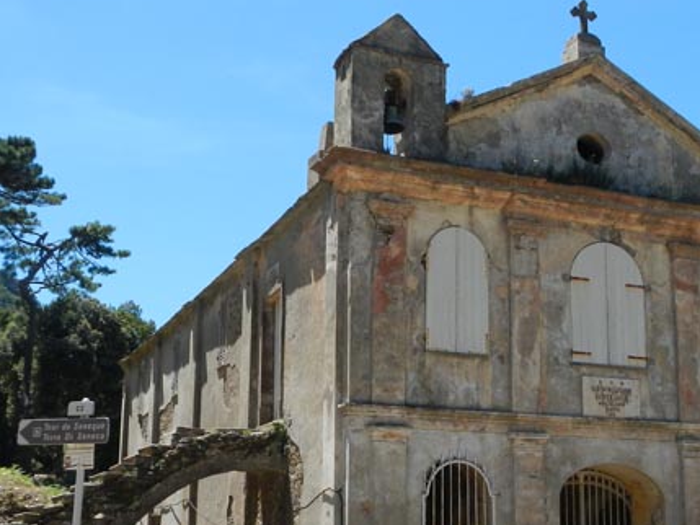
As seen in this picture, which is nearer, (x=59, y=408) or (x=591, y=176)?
(x=591, y=176)

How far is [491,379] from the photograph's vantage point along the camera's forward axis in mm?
14832

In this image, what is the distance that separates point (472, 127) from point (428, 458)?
5.26 m

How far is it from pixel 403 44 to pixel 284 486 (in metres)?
7.08

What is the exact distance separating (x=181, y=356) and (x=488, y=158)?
36.9ft

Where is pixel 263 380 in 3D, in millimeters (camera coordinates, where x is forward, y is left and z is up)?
(18015, 1498, -2066)

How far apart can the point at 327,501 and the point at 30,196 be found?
32913 mm

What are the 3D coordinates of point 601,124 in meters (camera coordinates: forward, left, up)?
(16.97, -4.18, 2.30)

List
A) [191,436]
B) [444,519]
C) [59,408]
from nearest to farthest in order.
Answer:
[444,519]
[191,436]
[59,408]

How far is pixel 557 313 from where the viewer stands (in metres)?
15.5

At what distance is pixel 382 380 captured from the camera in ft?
46.6

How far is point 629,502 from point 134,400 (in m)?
17.5

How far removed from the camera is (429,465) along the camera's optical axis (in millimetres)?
14141

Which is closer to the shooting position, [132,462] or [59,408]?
[132,462]

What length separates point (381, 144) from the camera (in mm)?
15283

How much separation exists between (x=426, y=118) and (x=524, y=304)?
319 centimetres

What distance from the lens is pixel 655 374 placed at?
1586cm

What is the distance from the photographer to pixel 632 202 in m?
16.1

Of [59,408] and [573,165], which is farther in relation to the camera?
[59,408]

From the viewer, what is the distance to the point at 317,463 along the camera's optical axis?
14727mm

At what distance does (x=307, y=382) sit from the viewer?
15.6 metres

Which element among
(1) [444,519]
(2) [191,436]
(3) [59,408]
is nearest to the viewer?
(1) [444,519]

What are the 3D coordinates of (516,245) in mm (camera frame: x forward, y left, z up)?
(15491, -2527, 264)
